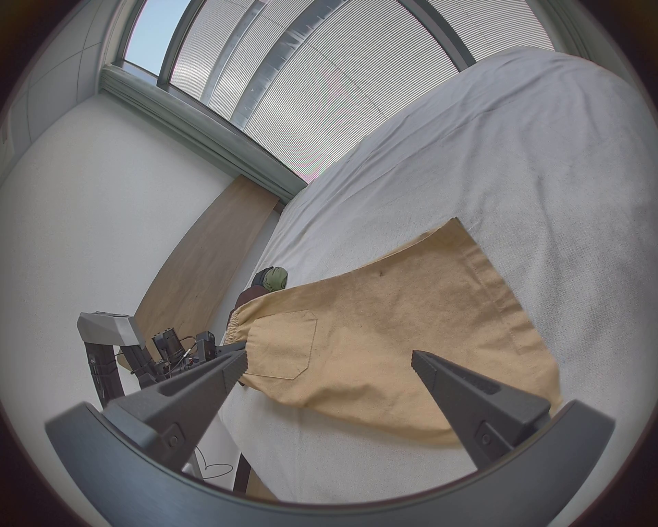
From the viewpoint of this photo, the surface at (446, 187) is 26.3 centimeters away.
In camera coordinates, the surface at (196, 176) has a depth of 108.0 centimeters.
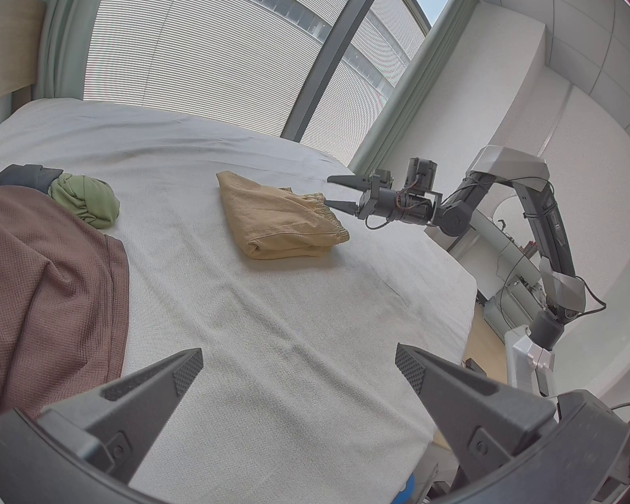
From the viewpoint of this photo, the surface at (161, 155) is 40.2 centimeters away.
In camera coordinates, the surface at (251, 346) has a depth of 22.5 centimeters.
